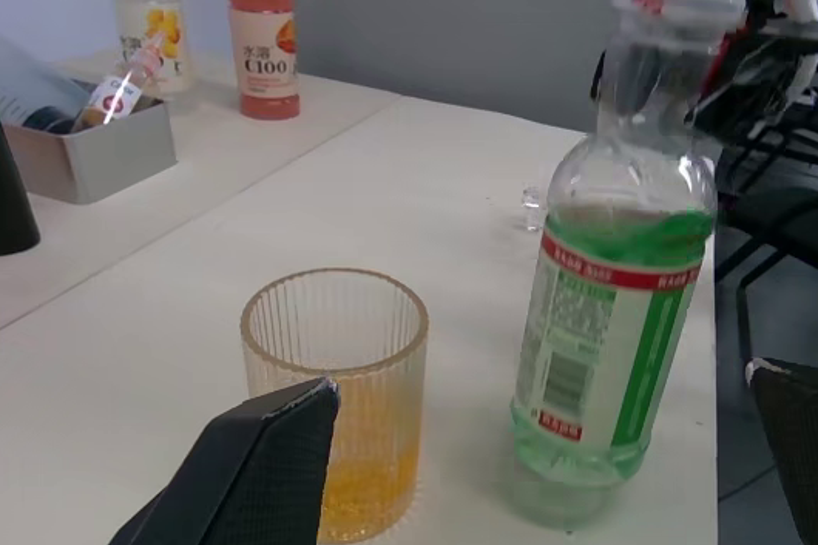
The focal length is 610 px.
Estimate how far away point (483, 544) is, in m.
0.262
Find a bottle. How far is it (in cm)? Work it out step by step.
Pixel: (264, 36)
Edges: (233, 42), (296, 39)
Apparent size = √((296 − 233)² + (42 − 39)²) = 63 px
Real size ≈ 6.2 cm
Depth = focal length × real size ÷ apparent size = 610 × 6.2 ÷ 63 = 60.0 cm
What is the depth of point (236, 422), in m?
0.075
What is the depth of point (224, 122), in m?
0.619
